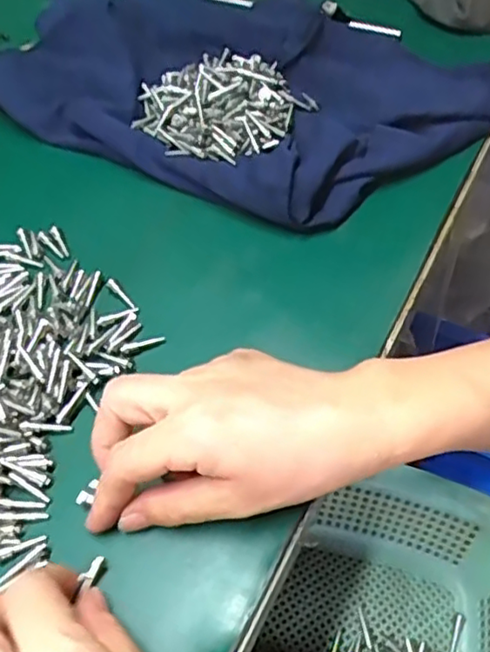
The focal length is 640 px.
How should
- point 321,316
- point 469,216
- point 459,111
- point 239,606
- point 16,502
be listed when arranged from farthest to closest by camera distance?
point 469,216
point 459,111
point 321,316
point 16,502
point 239,606

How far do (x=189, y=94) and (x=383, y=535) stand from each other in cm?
32.4

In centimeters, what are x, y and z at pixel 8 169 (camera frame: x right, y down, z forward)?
(-16.2, -10.8, 46.3)

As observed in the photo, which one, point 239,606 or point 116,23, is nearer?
point 239,606

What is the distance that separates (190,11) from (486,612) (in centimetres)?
49.8

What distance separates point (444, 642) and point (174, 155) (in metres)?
0.357

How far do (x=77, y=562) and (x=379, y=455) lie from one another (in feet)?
0.478

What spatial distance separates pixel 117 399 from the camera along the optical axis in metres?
0.293

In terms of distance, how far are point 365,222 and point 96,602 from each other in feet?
0.854

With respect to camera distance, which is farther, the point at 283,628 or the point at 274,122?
the point at 274,122

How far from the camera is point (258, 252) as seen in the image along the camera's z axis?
39.0 centimetres

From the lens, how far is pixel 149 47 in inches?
19.32

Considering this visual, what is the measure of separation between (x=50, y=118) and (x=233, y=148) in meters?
0.135

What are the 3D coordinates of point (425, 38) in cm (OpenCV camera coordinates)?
(14.8, -23.6, 52.0)

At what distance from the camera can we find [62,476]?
321 mm

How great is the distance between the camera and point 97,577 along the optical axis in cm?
28.8

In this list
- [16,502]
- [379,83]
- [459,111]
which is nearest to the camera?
[16,502]

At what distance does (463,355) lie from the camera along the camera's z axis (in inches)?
12.13

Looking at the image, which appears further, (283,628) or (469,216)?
(469,216)

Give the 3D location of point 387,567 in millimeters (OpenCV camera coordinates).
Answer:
(94, 159, 408)

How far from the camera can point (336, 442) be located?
27.0cm

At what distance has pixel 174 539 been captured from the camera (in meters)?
0.301

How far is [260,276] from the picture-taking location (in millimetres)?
386
